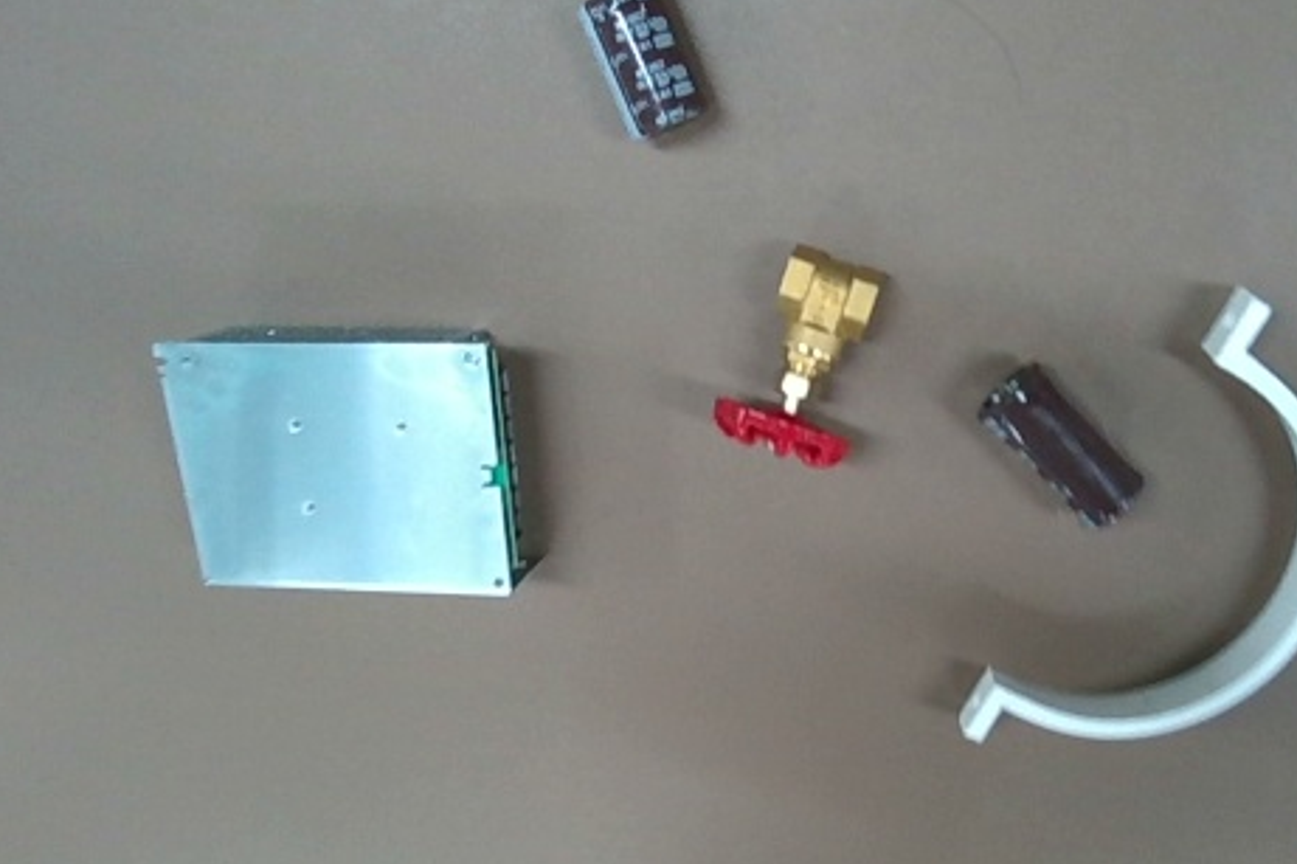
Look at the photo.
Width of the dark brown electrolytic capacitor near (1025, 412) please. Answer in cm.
roughly 2.7 cm

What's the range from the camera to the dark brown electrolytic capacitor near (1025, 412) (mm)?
I'd estimate 401 mm.

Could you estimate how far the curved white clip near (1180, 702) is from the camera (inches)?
Depth: 17.0 in.

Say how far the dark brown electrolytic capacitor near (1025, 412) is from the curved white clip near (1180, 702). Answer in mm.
It comes to 134 mm.

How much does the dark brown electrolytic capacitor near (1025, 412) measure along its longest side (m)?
Around 0.066 m long.

